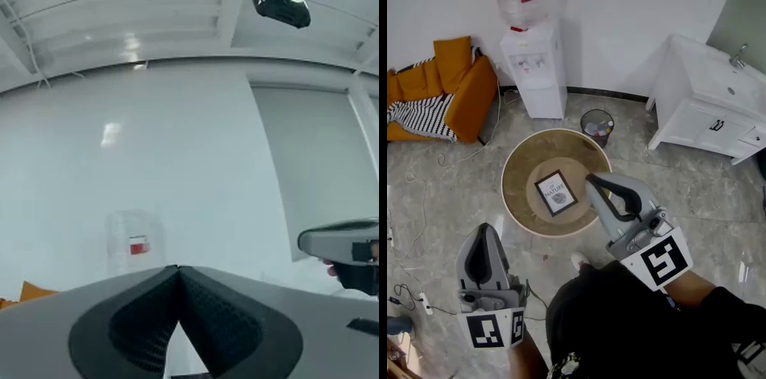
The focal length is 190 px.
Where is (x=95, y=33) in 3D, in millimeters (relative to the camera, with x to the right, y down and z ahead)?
(-835, -1411, 1290)

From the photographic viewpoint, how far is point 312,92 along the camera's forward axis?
6.350ft

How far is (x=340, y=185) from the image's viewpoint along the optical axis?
5.559 feet

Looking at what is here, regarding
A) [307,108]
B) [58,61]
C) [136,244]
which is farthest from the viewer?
[307,108]

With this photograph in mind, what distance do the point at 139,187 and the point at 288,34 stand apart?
2.15 m

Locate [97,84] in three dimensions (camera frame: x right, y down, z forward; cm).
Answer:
(-88.5, -101.1, 155.7)

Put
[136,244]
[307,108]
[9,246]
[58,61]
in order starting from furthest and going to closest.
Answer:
1. [307,108]
2. [58,61]
3. [9,246]
4. [136,244]

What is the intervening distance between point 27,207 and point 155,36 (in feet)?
6.31

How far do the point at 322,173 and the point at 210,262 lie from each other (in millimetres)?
1392

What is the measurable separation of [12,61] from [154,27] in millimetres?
1365

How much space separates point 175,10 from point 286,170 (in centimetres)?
172.8

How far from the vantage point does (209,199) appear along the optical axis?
4.626 ft

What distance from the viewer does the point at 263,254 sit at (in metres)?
1.36

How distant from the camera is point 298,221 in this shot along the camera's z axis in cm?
157.1

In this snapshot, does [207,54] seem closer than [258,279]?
No

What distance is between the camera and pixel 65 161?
4.522ft

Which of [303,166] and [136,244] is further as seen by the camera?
[303,166]

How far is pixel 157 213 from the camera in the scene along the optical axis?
135.9 centimetres

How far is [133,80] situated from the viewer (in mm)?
1589

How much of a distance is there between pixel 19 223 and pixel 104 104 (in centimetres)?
127.3

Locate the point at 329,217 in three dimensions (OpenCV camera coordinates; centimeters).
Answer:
(133.0, 28.0, 160.8)

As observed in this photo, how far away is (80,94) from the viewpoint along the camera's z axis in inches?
59.89

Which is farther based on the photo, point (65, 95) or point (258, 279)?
point (65, 95)
